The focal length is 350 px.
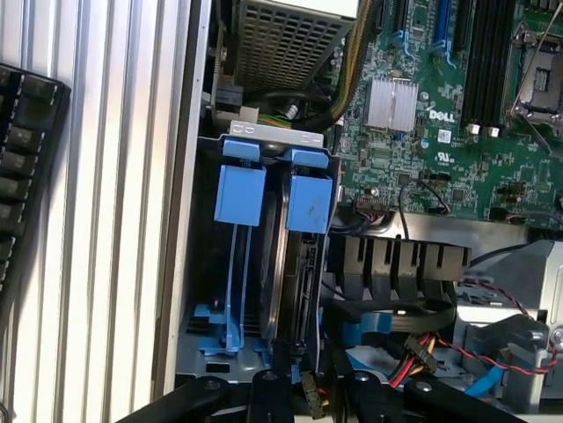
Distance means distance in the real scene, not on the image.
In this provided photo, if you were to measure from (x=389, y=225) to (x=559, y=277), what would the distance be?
5.18 inches

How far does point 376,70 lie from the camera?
0.30 metres

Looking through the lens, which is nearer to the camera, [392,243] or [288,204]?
[288,204]

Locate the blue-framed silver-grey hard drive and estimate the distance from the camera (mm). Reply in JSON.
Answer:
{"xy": [310, 204], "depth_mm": 164}

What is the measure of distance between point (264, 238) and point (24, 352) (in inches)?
10.13

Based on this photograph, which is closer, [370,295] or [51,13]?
[370,295]

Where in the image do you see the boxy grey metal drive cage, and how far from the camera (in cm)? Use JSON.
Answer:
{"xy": [274, 134], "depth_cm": 15.9}

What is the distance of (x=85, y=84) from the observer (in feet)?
0.94

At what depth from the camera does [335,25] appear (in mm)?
160

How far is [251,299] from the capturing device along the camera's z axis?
209 millimetres

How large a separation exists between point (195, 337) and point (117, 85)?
222 mm

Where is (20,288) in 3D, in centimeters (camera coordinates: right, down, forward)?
(-22.1, 6.2, 29.0)

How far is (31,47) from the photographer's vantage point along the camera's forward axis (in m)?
0.28

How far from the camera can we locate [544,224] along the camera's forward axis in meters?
0.34

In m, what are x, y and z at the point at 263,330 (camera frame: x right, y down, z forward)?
(-0.010, 0.063, 0.189)

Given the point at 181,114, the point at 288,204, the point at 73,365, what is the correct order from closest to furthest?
the point at 181,114 < the point at 288,204 < the point at 73,365

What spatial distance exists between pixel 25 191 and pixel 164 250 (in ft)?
0.37

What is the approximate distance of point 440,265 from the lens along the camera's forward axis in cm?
24.6

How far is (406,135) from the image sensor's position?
31.1 cm
